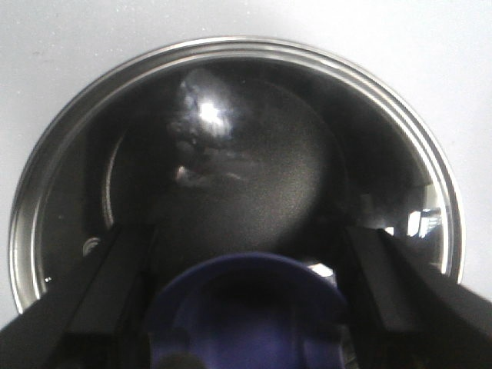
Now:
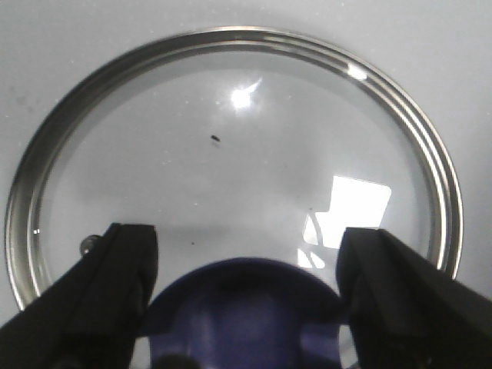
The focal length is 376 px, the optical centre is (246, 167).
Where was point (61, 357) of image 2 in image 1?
on the gripper
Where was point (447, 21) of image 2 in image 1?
out of view
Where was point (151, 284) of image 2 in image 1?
on the gripper
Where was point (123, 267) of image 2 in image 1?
on the gripper
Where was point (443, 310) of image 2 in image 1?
on the gripper
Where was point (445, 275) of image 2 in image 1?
on the gripper
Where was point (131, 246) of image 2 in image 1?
on the gripper
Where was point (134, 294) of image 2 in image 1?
on the gripper
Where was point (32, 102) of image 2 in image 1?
out of view
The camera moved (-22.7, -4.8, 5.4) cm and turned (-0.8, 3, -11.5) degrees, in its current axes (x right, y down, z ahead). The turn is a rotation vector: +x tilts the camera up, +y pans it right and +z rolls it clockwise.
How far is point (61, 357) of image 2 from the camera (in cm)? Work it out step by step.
Same point in image 1: it moves with the camera, so can't triangulate
Estimated depth ≈ 6.8 cm
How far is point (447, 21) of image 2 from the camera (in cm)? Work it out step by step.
Same point in image 1: out of view, so can't triangulate
Estimated depth ≈ 13.7 cm
